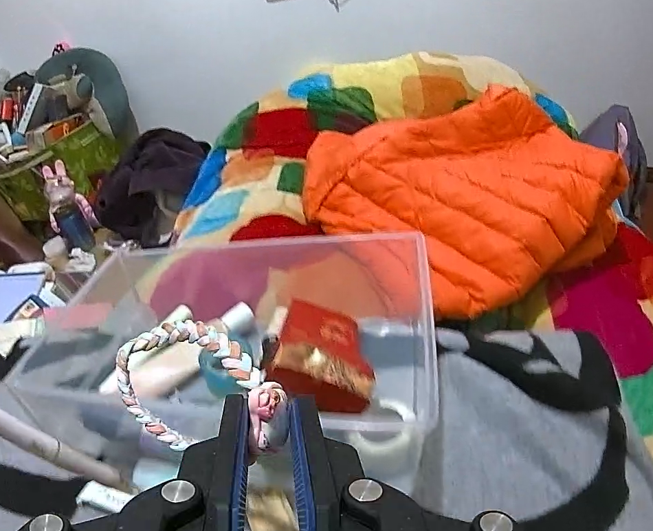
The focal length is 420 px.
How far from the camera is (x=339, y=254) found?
30.8cm

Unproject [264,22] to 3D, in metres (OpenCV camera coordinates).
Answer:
(-0.212, -0.982, 1.498)

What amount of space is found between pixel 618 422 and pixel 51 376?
1.233ft

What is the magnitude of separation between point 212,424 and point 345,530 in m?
0.13

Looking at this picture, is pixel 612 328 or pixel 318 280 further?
pixel 612 328

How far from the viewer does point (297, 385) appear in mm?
205

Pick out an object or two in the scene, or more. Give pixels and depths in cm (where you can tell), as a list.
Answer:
- pink charm (268, 412): 11.7 cm
- clear plastic bin (416, 288)
- small tan packet (271, 518): 19.1 cm
- braided bracelet (161, 371)
- grey-and-black blanket (533, 467): 20.3 cm
- white tape roll (385, 447): 17.8 cm

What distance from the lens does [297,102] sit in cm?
86.0

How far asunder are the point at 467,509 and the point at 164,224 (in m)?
0.97

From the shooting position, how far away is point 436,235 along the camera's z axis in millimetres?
508

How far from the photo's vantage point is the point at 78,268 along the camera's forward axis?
975mm

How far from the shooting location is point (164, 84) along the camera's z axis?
1.68m

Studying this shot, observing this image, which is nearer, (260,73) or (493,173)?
(493,173)

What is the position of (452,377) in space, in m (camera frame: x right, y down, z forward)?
(0.084, 0.071, 0.264)

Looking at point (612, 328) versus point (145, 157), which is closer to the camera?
point (612, 328)

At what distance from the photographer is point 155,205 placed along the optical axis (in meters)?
1.00

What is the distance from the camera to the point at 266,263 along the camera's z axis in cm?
32.0

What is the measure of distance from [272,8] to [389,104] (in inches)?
38.78
